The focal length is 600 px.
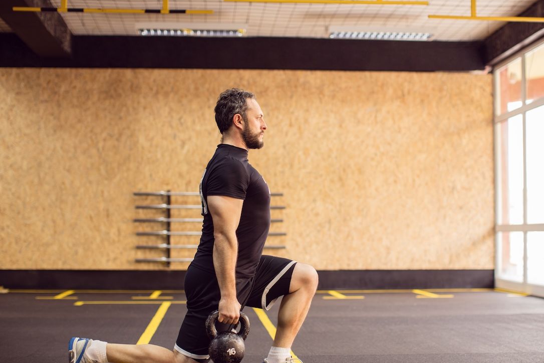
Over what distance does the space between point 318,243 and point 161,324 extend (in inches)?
157

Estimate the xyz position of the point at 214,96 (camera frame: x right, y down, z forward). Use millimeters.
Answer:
(-902, -1326, 9426)

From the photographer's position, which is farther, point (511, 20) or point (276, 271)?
point (511, 20)

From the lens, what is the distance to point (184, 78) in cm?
946

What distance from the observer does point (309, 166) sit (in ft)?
30.9

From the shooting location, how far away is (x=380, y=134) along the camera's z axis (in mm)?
9532

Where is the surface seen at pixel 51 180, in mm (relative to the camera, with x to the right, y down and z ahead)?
(-3360, -10, 9262)

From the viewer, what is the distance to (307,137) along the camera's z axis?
31.0 feet

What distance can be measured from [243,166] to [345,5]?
5650mm

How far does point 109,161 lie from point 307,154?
3058mm

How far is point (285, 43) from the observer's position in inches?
374

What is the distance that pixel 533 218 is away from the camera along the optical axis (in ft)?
28.1

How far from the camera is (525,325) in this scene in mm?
5694

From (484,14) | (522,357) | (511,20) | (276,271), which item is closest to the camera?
(276,271)

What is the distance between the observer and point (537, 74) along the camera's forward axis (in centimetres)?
857

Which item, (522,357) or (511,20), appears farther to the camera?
(511,20)

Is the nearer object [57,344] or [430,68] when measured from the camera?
[57,344]

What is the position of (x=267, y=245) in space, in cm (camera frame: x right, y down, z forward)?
(-7, 98, 919)

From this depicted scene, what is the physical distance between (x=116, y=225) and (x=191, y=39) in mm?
3110

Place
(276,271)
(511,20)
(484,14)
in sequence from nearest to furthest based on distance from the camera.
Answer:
(276,271), (511,20), (484,14)

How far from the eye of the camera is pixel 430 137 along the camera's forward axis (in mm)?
9579

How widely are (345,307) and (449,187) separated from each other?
339cm

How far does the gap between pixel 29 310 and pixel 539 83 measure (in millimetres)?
7339
